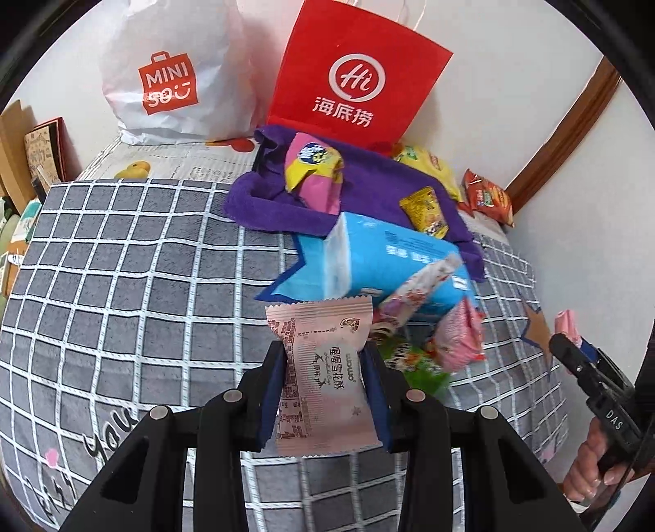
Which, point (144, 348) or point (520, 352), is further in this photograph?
point (520, 352)

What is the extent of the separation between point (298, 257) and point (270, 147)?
0.586 ft

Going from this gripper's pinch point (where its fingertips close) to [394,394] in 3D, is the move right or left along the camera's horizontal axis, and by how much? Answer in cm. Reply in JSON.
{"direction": "right", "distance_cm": 2.4}

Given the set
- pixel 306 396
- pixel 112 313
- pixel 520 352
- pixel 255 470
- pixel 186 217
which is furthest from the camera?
pixel 520 352

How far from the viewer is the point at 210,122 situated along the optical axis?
292 mm

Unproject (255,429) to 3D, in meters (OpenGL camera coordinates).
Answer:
(-0.019, -0.042, -0.062)

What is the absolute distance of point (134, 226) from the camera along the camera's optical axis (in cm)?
21.0

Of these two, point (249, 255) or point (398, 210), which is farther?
point (398, 210)

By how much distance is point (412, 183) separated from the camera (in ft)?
1.37

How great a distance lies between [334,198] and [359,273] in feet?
0.48

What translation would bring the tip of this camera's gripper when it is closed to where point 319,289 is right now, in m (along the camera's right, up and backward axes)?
(-0.002, 0.029, -0.115)

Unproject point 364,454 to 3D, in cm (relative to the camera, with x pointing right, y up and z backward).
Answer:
(3.4, -13.8, -16.9)

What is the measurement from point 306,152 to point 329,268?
0.467ft

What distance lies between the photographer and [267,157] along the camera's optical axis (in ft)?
1.01

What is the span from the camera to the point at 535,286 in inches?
19.08

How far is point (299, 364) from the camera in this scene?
108 millimetres

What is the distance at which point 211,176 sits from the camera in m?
0.29

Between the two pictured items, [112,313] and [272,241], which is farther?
[272,241]

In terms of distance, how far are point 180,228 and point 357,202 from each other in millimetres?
234

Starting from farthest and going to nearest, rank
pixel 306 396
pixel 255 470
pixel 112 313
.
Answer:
pixel 112 313
pixel 255 470
pixel 306 396

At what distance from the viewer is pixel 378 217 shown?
33.6cm

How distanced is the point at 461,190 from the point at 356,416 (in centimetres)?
64.6

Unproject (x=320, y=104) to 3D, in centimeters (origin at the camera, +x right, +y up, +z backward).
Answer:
(-0.3, 28.0, -31.9)

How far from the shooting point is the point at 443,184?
0.42 metres

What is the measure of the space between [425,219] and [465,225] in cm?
9.2

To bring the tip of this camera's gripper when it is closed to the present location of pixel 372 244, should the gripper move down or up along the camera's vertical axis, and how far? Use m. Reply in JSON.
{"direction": "up", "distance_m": 0.070}

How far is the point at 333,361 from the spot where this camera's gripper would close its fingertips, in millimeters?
25
